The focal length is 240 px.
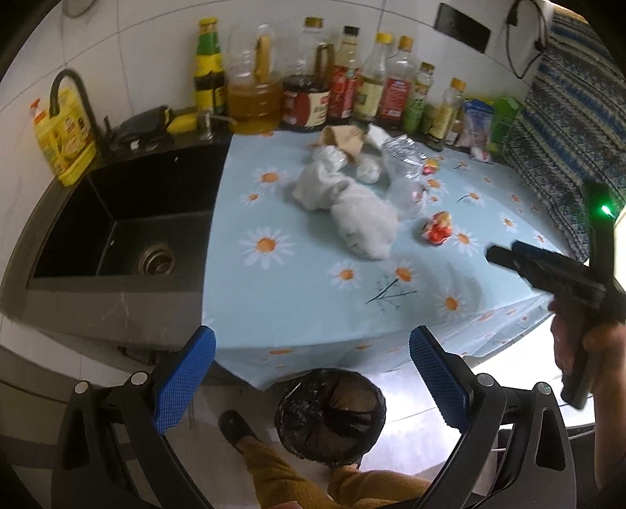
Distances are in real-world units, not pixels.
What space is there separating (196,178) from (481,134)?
2.456 feet

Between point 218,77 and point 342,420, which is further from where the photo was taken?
point 342,420

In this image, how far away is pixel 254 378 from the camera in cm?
41.4

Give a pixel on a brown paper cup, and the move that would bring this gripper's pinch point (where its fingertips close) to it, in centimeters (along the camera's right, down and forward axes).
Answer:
[344, 141], offset (5.5, -24.7, 25.8)

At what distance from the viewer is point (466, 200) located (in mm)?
397

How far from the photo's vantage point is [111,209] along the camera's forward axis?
1.545ft

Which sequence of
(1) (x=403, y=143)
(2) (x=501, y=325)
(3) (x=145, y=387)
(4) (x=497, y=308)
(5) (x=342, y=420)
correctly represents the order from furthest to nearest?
1. (5) (x=342, y=420)
2. (2) (x=501, y=325)
3. (1) (x=403, y=143)
4. (4) (x=497, y=308)
5. (3) (x=145, y=387)

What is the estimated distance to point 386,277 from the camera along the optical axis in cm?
28.2

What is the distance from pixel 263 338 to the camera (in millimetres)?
228

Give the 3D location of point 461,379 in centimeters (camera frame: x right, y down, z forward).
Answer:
(5.2, 4.2, 6.6)

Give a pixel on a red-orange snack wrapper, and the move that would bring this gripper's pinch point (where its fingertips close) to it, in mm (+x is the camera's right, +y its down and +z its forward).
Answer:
(438,229), offset (168, -78, 165)

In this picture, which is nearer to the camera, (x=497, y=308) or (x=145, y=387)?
(x=145, y=387)

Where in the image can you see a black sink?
(129, 231)

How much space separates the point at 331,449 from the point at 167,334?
1.594ft

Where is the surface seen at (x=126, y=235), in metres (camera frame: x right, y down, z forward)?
(-0.490, -0.068, 0.490)

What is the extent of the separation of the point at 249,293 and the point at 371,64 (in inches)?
19.23

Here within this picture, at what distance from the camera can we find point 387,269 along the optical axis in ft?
0.945

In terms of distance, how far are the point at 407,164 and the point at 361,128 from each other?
234 mm

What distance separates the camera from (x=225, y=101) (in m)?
0.402

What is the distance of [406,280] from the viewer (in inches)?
11.11

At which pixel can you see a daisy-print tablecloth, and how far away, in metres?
[313,289], 0.264 metres

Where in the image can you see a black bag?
[331,415]
